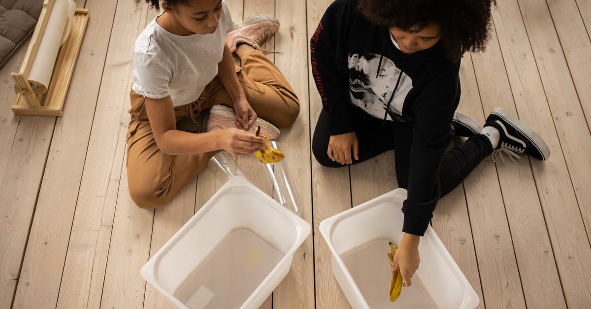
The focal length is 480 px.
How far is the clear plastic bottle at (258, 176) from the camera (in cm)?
149.0
